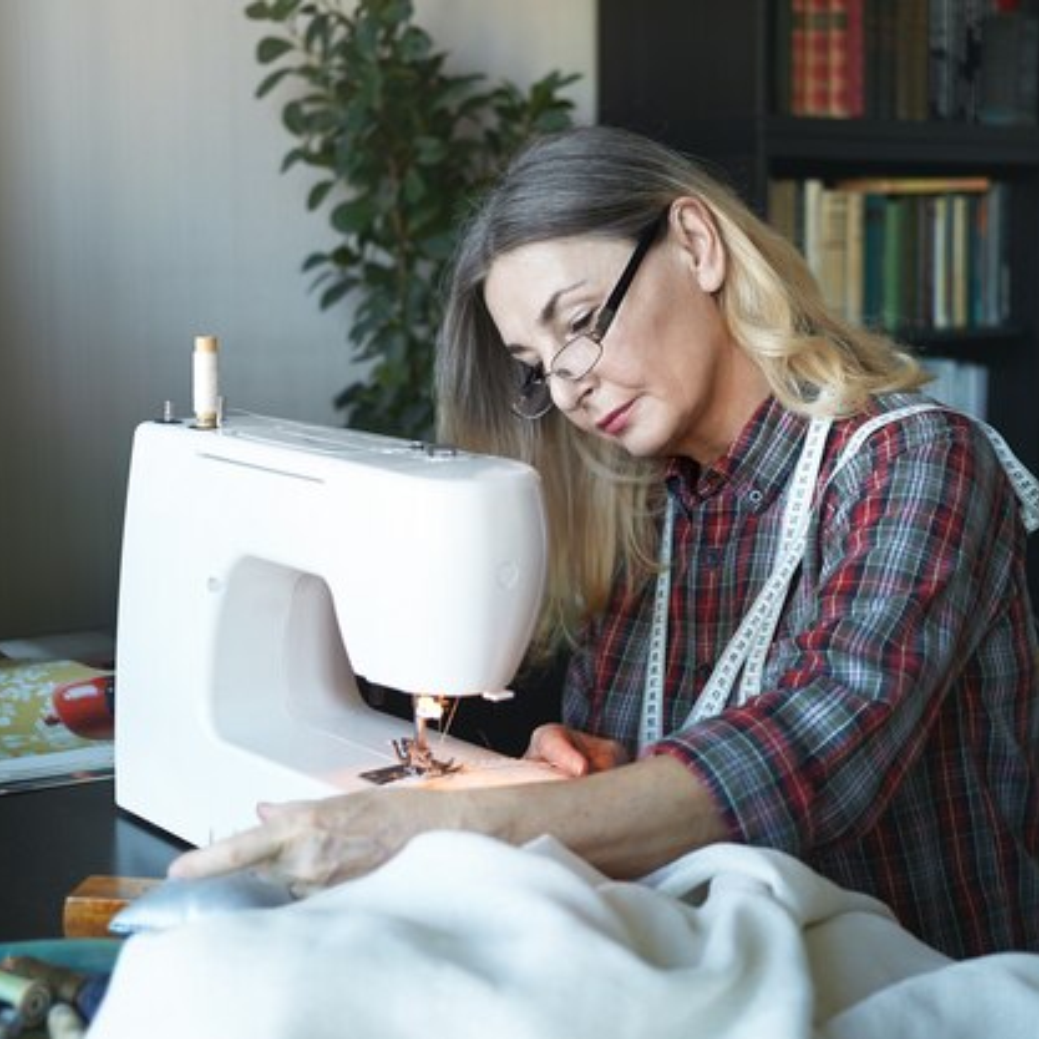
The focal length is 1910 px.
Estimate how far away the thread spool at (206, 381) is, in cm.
162.1
